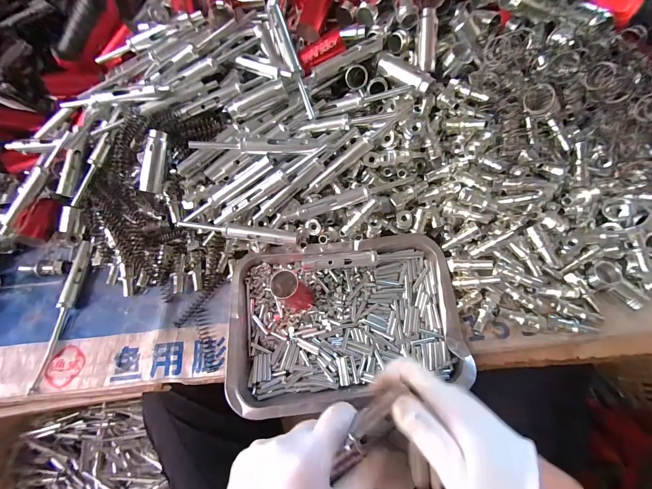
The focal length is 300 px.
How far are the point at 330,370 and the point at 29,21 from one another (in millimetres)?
659

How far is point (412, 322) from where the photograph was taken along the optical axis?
0.345 m

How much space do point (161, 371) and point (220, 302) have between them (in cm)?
9.6

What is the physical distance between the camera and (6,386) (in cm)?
33.1

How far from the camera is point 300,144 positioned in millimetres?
329

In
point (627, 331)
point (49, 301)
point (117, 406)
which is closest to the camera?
point (627, 331)

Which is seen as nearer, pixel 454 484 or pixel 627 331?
pixel 454 484

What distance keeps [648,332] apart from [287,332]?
415 mm

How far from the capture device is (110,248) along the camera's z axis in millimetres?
386

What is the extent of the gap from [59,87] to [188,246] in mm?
285

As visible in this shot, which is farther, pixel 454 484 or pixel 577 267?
pixel 577 267

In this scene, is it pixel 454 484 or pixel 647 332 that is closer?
pixel 454 484

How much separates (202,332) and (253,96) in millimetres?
281

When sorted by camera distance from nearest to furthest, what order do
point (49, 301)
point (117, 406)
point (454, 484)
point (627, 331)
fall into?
point (454, 484) < point (627, 331) < point (49, 301) < point (117, 406)

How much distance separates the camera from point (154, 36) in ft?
1.247

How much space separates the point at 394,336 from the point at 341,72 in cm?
32.0

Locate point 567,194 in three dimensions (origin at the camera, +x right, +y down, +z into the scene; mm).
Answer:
(295, -62, 361)

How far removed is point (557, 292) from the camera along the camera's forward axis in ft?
1.115

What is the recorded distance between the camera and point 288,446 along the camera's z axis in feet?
0.706

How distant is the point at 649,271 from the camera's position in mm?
347

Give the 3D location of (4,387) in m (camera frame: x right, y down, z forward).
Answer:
(-0.358, 0.159, 0.329)

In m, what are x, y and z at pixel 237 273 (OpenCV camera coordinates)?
(-0.106, 0.035, 0.356)

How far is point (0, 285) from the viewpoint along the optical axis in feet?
1.269
